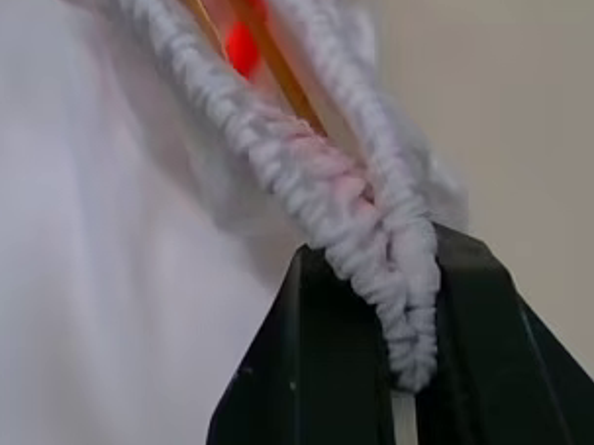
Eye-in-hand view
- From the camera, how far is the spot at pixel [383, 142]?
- The spot at pixel [383, 142] sits about 8.2 centimeters away.
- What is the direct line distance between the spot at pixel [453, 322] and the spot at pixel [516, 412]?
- Best guess: 1.0 centimeters.
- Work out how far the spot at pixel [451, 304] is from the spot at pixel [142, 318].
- About 8.9 centimeters apart.
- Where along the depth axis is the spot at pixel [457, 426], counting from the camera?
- The spot at pixel [457, 426] sits about 6.4 centimeters away.
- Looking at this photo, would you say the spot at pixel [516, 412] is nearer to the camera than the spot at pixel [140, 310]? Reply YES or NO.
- YES
